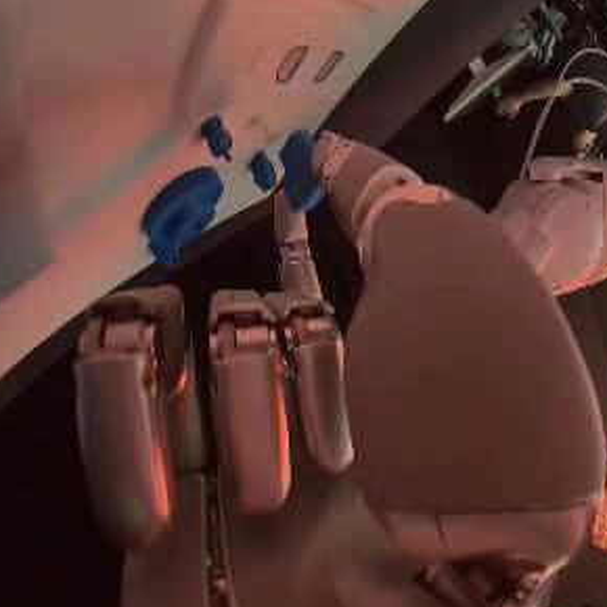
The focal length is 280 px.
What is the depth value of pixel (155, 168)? 5.6 in.
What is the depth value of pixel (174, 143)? 5.4 in.
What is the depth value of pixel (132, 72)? 3.1 in.
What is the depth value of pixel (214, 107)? 4.8 in.
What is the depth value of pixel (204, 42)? 3.5 in.
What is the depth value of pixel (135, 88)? 3.4 in.
